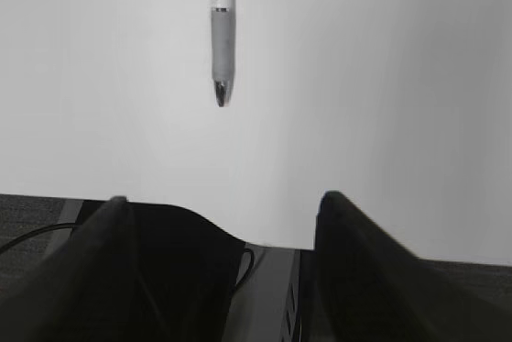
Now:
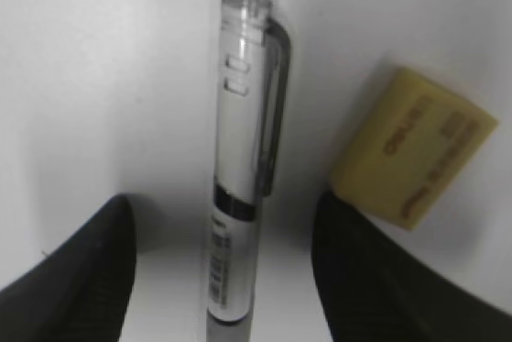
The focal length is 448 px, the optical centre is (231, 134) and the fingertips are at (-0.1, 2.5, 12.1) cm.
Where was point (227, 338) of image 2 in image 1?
[220, 21]
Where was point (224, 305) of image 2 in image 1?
out of view
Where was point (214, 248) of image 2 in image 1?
out of view
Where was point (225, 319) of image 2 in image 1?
[218, 7]
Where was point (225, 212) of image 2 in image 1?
out of view
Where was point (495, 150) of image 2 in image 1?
out of view
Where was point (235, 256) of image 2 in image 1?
out of view
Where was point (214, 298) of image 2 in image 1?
out of view
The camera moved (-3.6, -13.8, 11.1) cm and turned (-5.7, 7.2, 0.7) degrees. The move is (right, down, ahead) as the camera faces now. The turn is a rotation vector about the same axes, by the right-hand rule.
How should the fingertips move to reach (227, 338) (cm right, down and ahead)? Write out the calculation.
In image 1: (220, 21)
Lens distortion: small
Corrected for the turn = (220, 21) rotated by (5.7, -7.2, -0.7) degrees = (160, -29)
Shift in y = -29 - 338 = -367 px
Pixels from centre = -29 - 134 = -163 px
Depth = (focal length * move down - pixels from centre * move ahead) / shift = (448 * (-13.8) - (-163) * 11.1) / (-367) = (-6182.4 - (-1809.3)) / (-367) = -4373.1 / (-367) = 11.9 cm
Right of the camera = (x - centre x) * depth / focal length = (227 - 231) * 11.9 / 448 = -0.1 cm
Down from the camera = (y - centre y) * depth / focal length = (338 - 134) * 11.9 / 448 = 5.4 cm
From the fingertips = (right, down, depth) - fingertips = (-0.1, 5.4, 11.9) - (-0.1, 2.5, 12.1) = (0.0, 2.9, -0.2) cm
Between the fingers? no
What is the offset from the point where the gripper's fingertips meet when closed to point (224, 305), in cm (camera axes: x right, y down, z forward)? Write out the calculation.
In image 1: out of view, so can't triangulate
Depth ≈ 11.5 cm
Right of the camera = (x - centre x) * depth / focal length = (224 - 231) * 11.5 / 448 = -0.2 cm
Down from the camera = (y - centre y) * depth / focal length = (305 - 134) * 11.5 / 448 = 4.4 cm
From the fingertips = (right, down, depth) - fingertips = (-0.2, 4.4, 11.5) - (-0.1, 2.5, 12.1) = (-0.1, 1.9, -0.6) cm
Between the fingers? maybe
